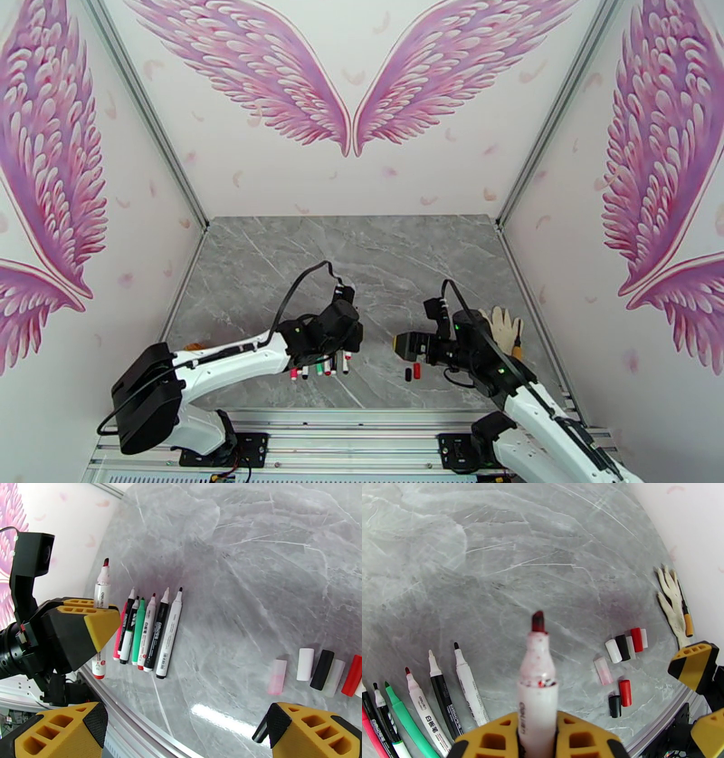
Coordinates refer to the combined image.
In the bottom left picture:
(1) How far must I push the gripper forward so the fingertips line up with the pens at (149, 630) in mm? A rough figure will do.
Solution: 214 mm
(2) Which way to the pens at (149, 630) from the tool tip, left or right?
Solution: Left
